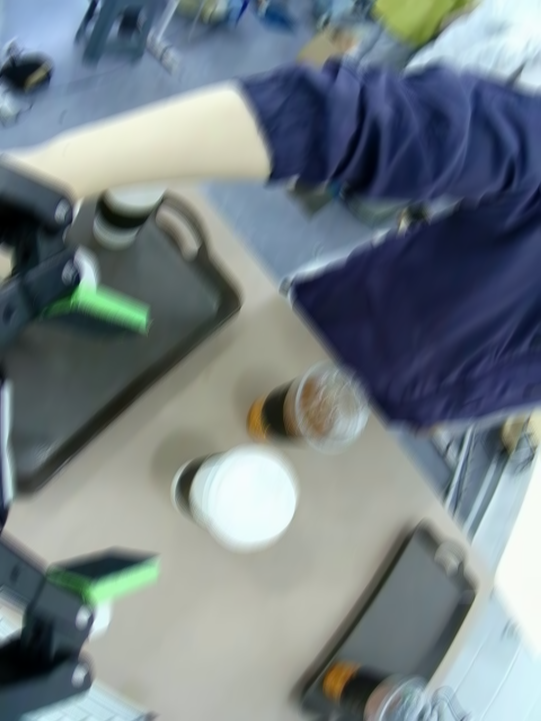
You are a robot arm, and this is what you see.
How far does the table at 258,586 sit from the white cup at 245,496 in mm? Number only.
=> 243
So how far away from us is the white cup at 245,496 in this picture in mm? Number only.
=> 344
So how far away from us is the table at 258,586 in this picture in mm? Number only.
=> 497
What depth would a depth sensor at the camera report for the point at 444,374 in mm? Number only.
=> 565
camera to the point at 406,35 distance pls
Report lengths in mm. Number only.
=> 1409
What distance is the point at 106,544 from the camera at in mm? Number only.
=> 420
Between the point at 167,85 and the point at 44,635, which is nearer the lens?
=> point at 44,635
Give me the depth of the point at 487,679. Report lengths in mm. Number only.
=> 1220
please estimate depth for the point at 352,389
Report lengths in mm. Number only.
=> 432
